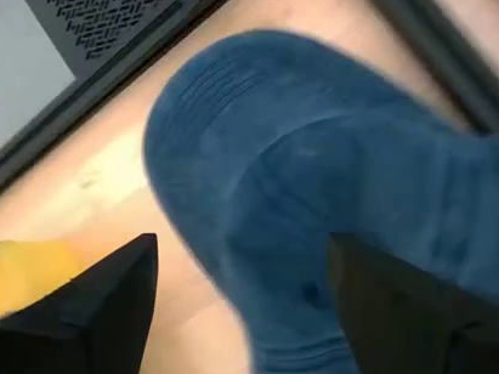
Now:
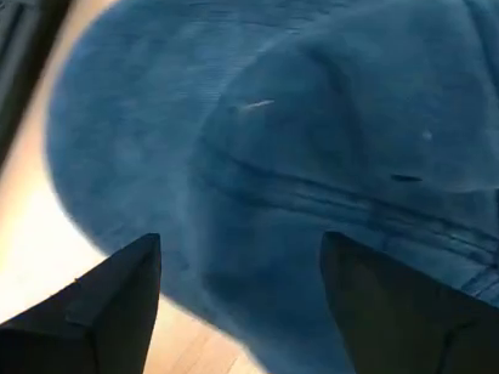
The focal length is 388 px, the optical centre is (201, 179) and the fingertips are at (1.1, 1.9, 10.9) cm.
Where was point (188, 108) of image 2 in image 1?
[263, 132]
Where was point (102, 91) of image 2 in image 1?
[212, 90]
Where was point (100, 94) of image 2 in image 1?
[210, 91]
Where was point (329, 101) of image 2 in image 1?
[349, 167]
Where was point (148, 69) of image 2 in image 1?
[246, 93]
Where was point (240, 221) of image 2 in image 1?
[264, 215]
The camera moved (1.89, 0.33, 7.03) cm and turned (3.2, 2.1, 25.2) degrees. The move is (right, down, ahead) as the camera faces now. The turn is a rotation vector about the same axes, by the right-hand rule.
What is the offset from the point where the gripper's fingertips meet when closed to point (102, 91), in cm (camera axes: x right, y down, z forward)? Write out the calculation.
Same point in image 1: (212, 90)
Lens distortion: small
Corrected for the turn = (212, 90) rotated by (-3.2, -2.1, -25.2) degrees = (164, 119)
Disparity in x = 164 − 102 = 62 px
Pixels from centre = 164 − 201 = -37 px
Depth = (focal length × move right − pixels from centre × move ahead) ÷ disparity = (388 × 1.89 − (-37) × 7.03) ÷ 62 = (733.32 − (-260.11)) ÷ 62 = 993.43 ÷ 62 = 16.0 cm
Right of the camera = (x − centre x) × depth ÷ focal length = (102 − 201) × 16.0 ÷ 388 = -4.1 cm
Down from the camera = (y − centre y) × depth ÷ focal length = (91 − 179) × 16.0 ÷ 388 = -3.6 cm
Offset = (right, down, depth) − fingertips = (-4.1, -3.6, 16.0) − (1.1, 1.9, 10.9) = (-5.2, -5.5, 5.1) cm
Is that point where the fingertips would close? no
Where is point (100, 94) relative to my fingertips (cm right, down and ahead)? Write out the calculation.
Same point in image 1: (210, 91)
Lens distortion: small
Corrected for the turn = (210, 91) rotated by (-3.2, -2.1, -25.2) degrees = (163, 120)
Disparity in x = 163 − 100 = 63 px
Pixels from centre = 163 − 201 = -38 px
Depth = (focal length × move right − pixels from centre × move ahead) ÷ disparity = (388 × 1.89 − (-38) × 7.03) ÷ 63 = (733.32 − (-267.14)) ÷ 63 = 1000.46 ÷ 63 = 15.9 cm
Right of the camera = (x − centre x) × depth ÷ focal length = (100 − 201) × 15.9 ÷ 388 = -4.1 cm
Down from the camera = (y − centre y) × depth ÷ focal length = (94 − 179) × 15.9 ÷ 388 = -3.5 cm
Offset = (right, down, depth) − fingertips = (-4.1, -3.5, 15.9) − (1.1, 1.9, 10.9) = (-5.2, -5.4, 5.0) cm
Is that point where the fingertips would close? no
